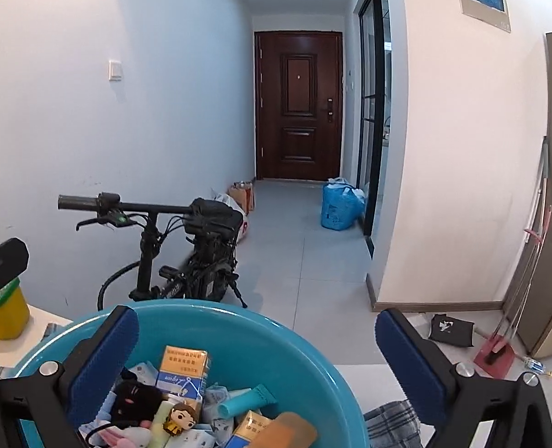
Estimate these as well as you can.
What's the camera depth reading for the teal tube at pixel x=247, y=397? From the lens, the teal tube at pixel x=247, y=397 is about 0.244 m away.
the white table at pixel x=375, y=379 further than 0.16 m from cam yes
Tell me the distance from the camera to the grey tiled floor at pixel x=302, y=256. The picture puts the grey tiled floor at pixel x=302, y=256 at a depth of 2.093 m.
Depth to the teal plastic basin at pixel x=257, y=333, please. The range from the camera to the teal plastic basin at pixel x=257, y=333 is 0.284 m.
I need the actual distance from the blue bag at pixel x=339, y=208 to the grey tiled floor at pixel x=302, y=256, not the on-screen one. Measured in 3D, the distance from the blue bag at pixel x=339, y=208 to the grey tiled floor at pixel x=302, y=256 is 0.642 m.
Which of these is closer to the viewer: the orange-and-white carton at pixel x=183, y=370 or the surface at x=157, y=21? Looking at the orange-and-white carton at pixel x=183, y=370 and the surface at x=157, y=21, what sits nearer the lens is the orange-and-white carton at pixel x=183, y=370.
the depth at the blue bag at pixel x=339, y=208? The picture puts the blue bag at pixel x=339, y=208 at a depth of 2.461 m.
